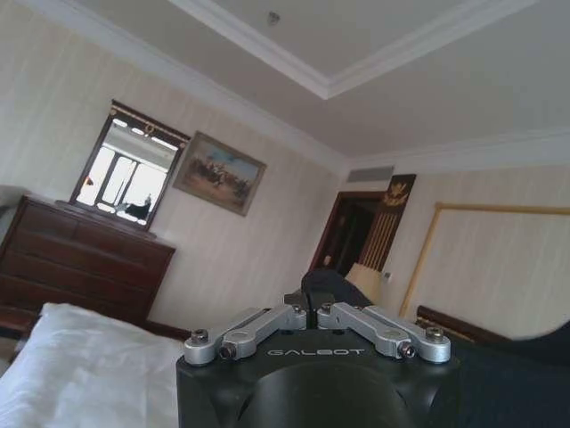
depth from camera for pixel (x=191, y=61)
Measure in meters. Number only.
3.187
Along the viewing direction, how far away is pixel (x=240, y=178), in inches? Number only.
144.9
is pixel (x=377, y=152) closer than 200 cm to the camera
No.
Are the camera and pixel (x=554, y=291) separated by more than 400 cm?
No.
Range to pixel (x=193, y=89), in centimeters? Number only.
342.2
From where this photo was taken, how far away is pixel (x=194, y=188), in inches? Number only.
137.6
